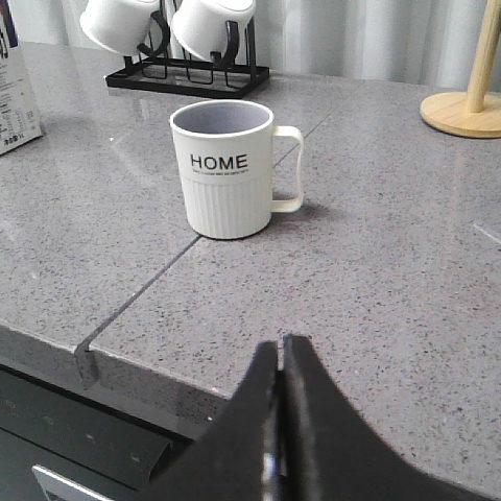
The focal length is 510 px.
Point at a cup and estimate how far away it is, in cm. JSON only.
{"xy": [222, 136], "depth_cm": 38.3}
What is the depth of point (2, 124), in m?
0.576
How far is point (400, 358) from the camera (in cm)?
32.5
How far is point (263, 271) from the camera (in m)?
0.401
